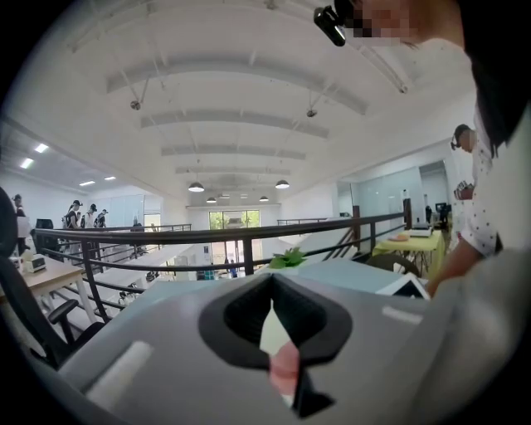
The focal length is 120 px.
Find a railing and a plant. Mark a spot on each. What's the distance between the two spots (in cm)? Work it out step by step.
Railing: at (207, 237), depth ≈ 71.3 cm
Plant: at (288, 259), depth ≈ 56.1 cm
Offset across the image ≈ 46.9 cm
Depth offset = 71.3 − 56.1 = 15.2 cm
Straight-line distance = √(offset across the image² + depth offset²) = √(46.9² + 15.2²) = 49.3 cm
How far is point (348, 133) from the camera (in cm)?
319.2
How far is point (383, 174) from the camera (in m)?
3.717
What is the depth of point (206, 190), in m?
6.675
